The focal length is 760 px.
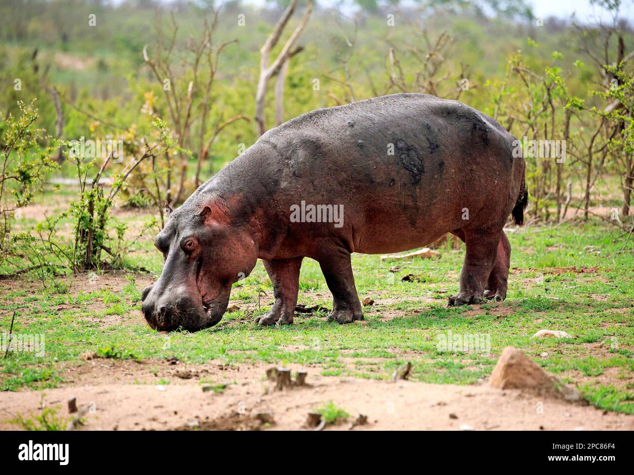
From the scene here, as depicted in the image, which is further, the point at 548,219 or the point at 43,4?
the point at 43,4

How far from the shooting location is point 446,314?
26.5 feet

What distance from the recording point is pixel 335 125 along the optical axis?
7.91 m

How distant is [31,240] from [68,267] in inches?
28.0

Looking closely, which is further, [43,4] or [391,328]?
[43,4]

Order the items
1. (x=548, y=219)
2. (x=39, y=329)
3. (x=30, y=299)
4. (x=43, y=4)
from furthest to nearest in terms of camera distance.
(x=43, y=4) > (x=548, y=219) > (x=30, y=299) > (x=39, y=329)

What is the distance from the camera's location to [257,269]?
1111cm

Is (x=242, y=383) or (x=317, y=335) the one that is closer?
(x=242, y=383)

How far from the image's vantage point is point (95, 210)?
10429 mm

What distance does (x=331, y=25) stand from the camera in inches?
2479

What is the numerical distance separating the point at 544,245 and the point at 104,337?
7.60 meters

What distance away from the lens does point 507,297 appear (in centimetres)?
899

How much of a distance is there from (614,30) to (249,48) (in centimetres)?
5237

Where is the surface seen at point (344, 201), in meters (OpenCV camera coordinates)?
(0.28, -0.37, 7.69)

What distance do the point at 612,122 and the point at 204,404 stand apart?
1056 cm

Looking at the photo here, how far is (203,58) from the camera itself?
30967mm

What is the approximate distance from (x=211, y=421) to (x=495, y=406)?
177 cm

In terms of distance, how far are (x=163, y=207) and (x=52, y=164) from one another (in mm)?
4114

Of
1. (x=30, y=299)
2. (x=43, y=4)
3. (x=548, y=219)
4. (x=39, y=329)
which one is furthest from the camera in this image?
(x=43, y=4)

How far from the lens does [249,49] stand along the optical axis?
63436 millimetres

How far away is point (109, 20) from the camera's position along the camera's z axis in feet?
252

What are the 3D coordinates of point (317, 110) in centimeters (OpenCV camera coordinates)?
(1, -136, 810)

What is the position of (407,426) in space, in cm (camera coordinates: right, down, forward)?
(53, 112, 447)
